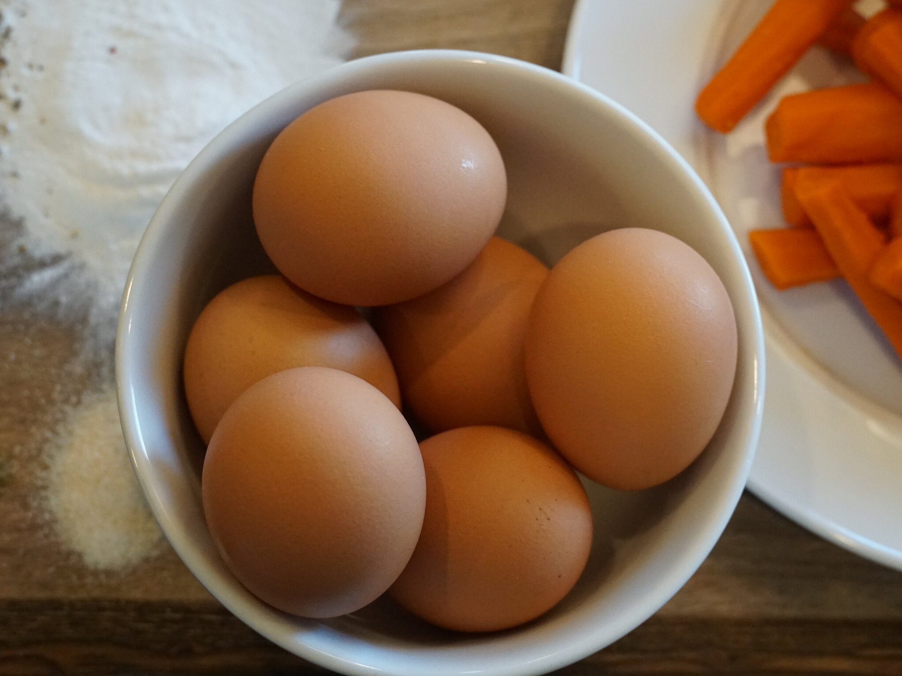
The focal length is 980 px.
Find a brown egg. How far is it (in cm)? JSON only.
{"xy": [631, 356], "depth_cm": 19.4}
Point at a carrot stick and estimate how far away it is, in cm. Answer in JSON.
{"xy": [859, 125], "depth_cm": 28.5}
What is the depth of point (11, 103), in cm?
28.3
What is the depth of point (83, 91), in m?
0.284
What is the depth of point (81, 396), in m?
0.263
